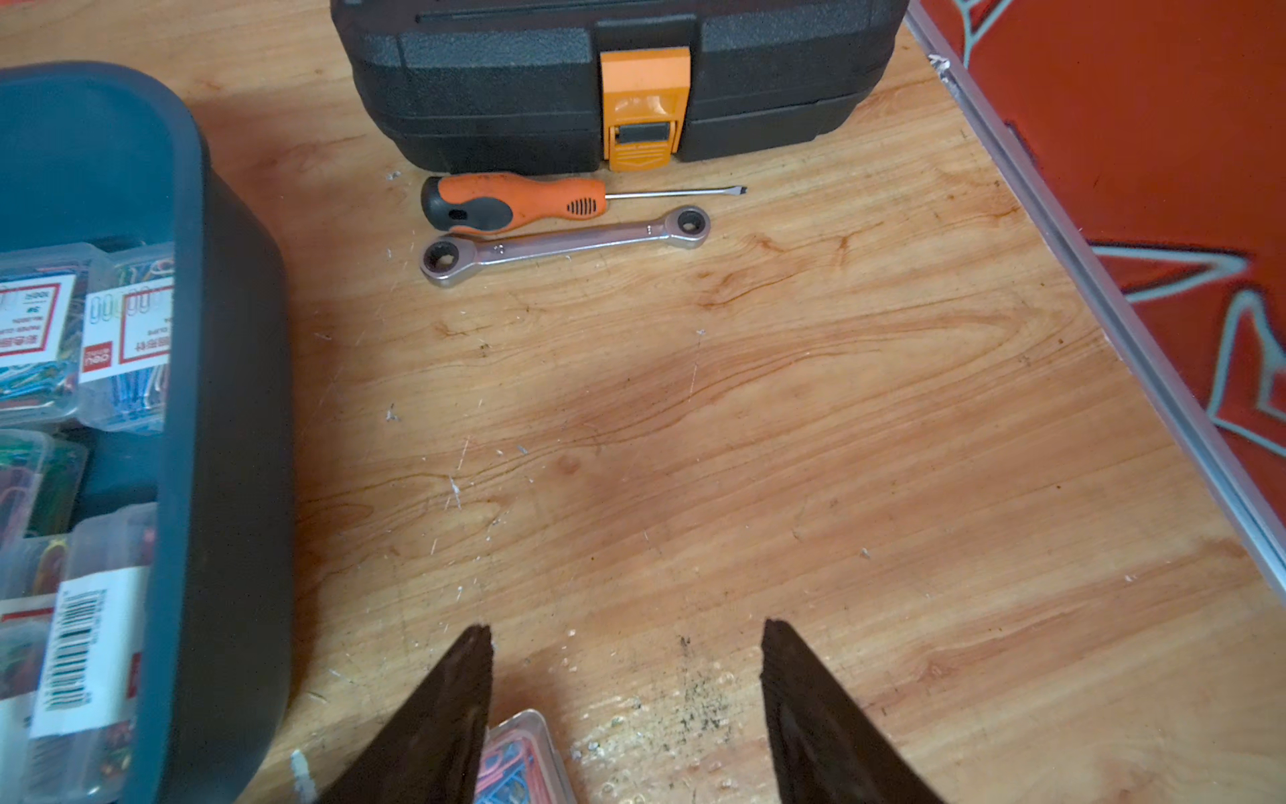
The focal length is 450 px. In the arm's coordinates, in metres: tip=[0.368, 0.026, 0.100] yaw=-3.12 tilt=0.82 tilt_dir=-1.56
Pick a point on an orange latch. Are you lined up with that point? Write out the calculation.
Orange latch: at (627, 76)
Where the gripper would land, going straight down: (631, 615)
Offset right in the image ≈ -0.003 m
Offset up in the image ≈ 0.191 m
Image right, in the arm's axes = (cos(yaw), sin(yaw)) = (cos(-3.12), sin(-3.12)) = (-1.000, -0.022)
Image up, in the arm's axes = (-sin(yaw), cos(yaw)) = (0.022, -1.000)
Move = offset right · image right + offset up · image up = -0.003 · (-1.000, -0.022) + 0.191 · (0.022, -1.000) = (0.007, -0.191) m
Target = tip + move = (0.368, 0.026) + (0.007, -0.191) = (0.375, -0.165) m
Length of the move = √(0.007² + (-0.191)²) = 0.191 m
Lined up (within 0.02 m)? 0.191 ≥ 0.02, so no
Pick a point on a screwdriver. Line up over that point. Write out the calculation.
Screwdriver: at (515, 201)
Where the gripper would land, going straight down: (631, 615)
Offset right in the image ≈ -0.054 m
Offset up in the image ≈ 0.164 m
Image right, in the arm's axes = (cos(yaw), sin(yaw)) = (cos(-3.12), sin(-3.12)) = (-1.000, -0.022)
Image up, in the arm's axes = (-sin(yaw), cos(yaw)) = (0.022, -1.000)
Move = offset right · image right + offset up · image up = -0.054 · (-1.000, -0.022) + 0.164 · (0.022, -1.000) = (0.058, -0.163) m
Target = tip + move = (0.368, 0.026) + (0.058, -0.163) = (0.426, -0.137) m
Length of the move = √(0.058² + (-0.163)²) = 0.173 m
Lined up to begin with (within 0.02 m)? 0.173 ≥ 0.02, so no
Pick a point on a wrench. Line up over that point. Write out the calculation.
Wrench: at (564, 247)
Where the gripper would land, going straight down: (631, 615)
Offset right in the image ≈ -0.033 m
Offset up in the image ≈ 0.153 m
Image right, in the arm's axes = (cos(yaw), sin(yaw)) = (cos(-3.12), sin(-3.12)) = (-1.000, -0.022)
Image up, in the arm's axes = (-sin(yaw), cos(yaw)) = (0.022, -1.000)
Move = offset right · image right + offset up · image up = -0.033 · (-1.000, -0.022) + 0.153 · (0.022, -1.000) = (0.036, -0.152) m
Target = tip + move = (0.368, 0.026) + (0.036, -0.152) = (0.404, -0.126) m
Length of the move = √(0.036² + (-0.152)²) = 0.156 m
Lined up to begin with (within 0.02 m)? 0.156 ≥ 0.02, so no
